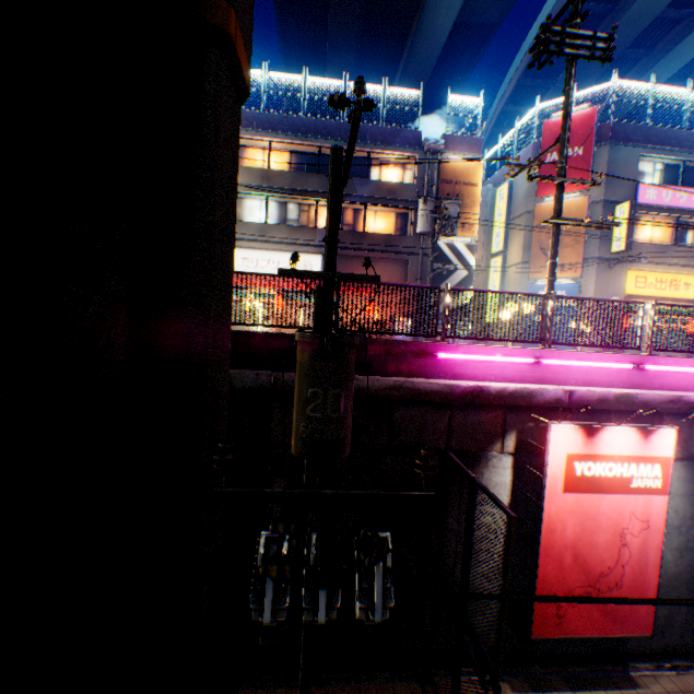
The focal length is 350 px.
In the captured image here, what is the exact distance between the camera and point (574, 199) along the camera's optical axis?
19220 mm

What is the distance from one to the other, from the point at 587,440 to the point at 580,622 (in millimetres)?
3736

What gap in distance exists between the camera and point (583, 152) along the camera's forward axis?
1894cm

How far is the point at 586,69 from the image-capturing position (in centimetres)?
2811

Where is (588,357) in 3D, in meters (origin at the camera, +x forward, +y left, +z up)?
(7.78, -5.37, -0.24)

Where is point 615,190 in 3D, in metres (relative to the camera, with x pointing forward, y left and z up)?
(18.64, -14.32, 8.33)

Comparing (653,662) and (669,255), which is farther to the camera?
(669,255)

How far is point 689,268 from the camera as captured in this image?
19.3 metres

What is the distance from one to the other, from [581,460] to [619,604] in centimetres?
318

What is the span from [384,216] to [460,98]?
7.85 m

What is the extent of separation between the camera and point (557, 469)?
6798 mm

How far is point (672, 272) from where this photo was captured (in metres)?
19.5

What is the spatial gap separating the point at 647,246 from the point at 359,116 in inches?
883

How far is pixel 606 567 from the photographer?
702 centimetres

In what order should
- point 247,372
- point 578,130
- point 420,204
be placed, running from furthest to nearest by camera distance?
point 578,130, point 420,204, point 247,372

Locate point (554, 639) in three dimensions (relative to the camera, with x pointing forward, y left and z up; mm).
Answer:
(7769, -4614, -6515)

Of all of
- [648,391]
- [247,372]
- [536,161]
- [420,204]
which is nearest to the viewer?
[247,372]

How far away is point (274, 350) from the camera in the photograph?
23.5 ft

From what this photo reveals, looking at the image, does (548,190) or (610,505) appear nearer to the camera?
(610,505)

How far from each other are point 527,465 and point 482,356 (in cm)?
253

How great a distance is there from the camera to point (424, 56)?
2936cm

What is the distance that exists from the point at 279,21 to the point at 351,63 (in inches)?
257
